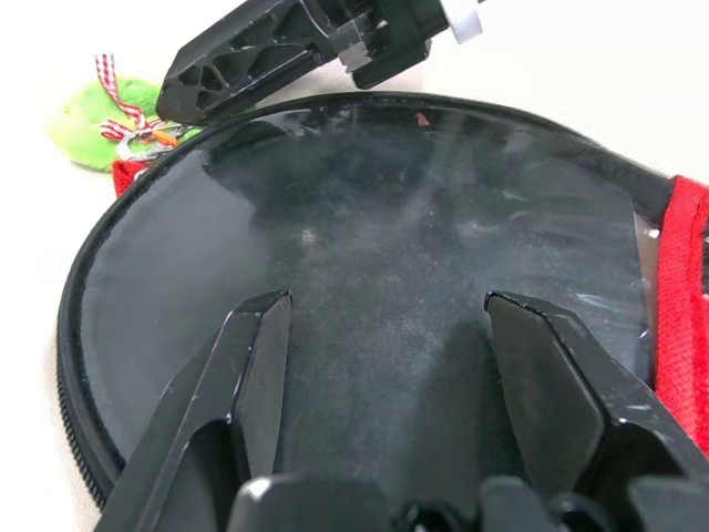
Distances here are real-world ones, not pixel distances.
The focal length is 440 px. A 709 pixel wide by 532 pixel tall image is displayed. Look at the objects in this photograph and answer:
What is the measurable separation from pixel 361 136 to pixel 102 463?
0.125m

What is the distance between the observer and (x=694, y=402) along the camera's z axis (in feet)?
0.291

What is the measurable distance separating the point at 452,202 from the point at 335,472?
0.088 m

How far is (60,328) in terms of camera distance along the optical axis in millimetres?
101

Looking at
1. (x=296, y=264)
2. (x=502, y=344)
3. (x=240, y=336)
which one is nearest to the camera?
(x=240, y=336)

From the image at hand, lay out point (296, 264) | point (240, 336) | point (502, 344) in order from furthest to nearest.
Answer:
1. point (296, 264)
2. point (502, 344)
3. point (240, 336)

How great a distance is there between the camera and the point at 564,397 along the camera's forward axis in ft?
0.221

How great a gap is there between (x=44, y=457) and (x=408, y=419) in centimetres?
8.3

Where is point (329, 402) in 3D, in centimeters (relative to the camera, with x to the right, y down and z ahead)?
(-0.5, 3.0, 9.7)

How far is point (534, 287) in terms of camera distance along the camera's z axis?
117mm

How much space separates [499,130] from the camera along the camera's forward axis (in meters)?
0.155

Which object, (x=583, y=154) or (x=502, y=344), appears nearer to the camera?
(x=502, y=344)

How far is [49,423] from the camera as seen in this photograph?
0.103 metres

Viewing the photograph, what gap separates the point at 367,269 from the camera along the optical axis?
0.122 meters

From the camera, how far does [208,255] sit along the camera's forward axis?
0.413 ft

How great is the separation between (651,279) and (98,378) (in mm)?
140

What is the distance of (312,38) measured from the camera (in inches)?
5.37

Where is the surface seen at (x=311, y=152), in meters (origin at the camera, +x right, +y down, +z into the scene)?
(-0.015, -0.041, 0.154)

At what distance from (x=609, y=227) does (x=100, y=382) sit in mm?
141

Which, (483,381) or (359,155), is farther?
(359,155)

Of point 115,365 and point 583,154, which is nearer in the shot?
point 115,365

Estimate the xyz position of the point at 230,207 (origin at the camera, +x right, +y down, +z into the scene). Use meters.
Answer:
(-0.039, -0.019, 0.138)

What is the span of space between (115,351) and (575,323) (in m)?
0.099
